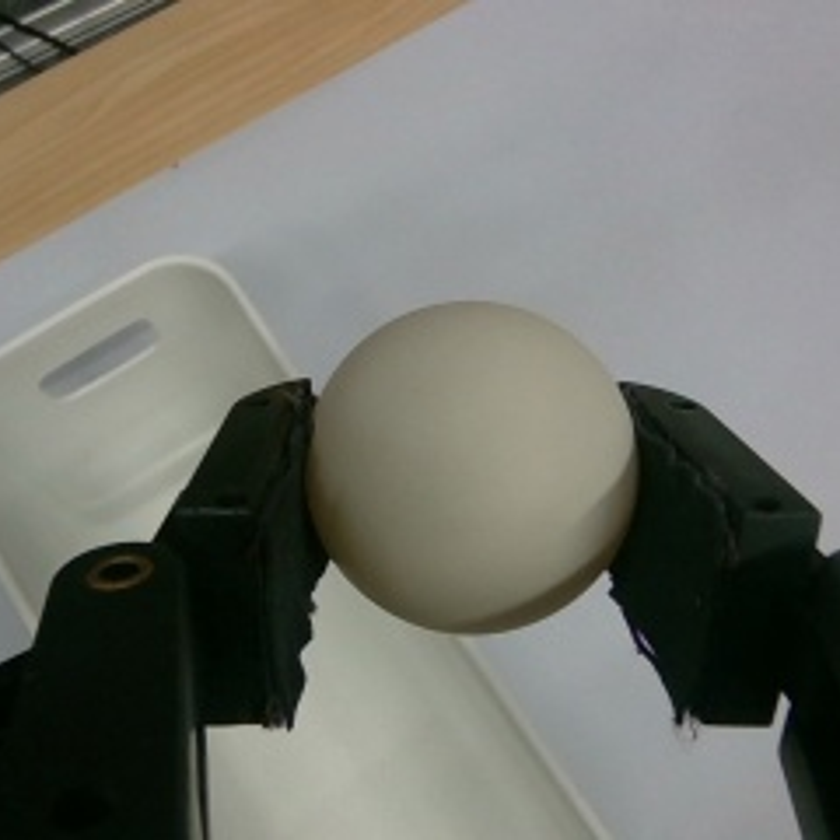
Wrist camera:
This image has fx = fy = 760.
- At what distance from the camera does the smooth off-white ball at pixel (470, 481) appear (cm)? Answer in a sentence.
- Looking through the camera, the smooth off-white ball at pixel (470, 481) is about 8.3cm away.
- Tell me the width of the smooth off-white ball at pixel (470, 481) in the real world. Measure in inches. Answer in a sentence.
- From the image, the width of the smooth off-white ball at pixel (470, 481) is estimated at 1.5in.
